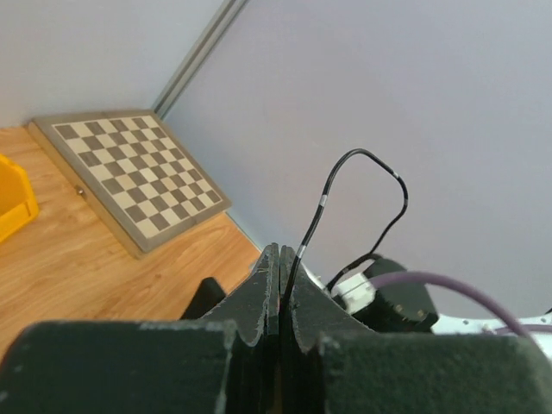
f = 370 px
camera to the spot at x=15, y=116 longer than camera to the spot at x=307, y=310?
Yes.
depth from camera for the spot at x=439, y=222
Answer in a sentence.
Along the camera's viewing axis, the spot at x=439, y=222 is 76.8 cm out.
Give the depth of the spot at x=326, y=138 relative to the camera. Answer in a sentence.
The photo places the spot at x=326, y=138 at a depth of 79.8 cm.
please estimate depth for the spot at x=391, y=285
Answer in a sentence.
Measured from the camera, the spot at x=391, y=285 is 27.5 cm away.
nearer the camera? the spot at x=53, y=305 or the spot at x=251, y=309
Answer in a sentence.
Comparing the spot at x=53, y=305 with the spot at x=251, y=309, the nearer to the camera is the spot at x=251, y=309.
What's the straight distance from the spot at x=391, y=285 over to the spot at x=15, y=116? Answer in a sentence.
The spot at x=391, y=285 and the spot at x=15, y=116 sit about 62.3 cm from each other.
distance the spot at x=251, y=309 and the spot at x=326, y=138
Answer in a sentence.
From the spot at x=251, y=309 to the spot at x=326, y=138 it is 74.3 cm.
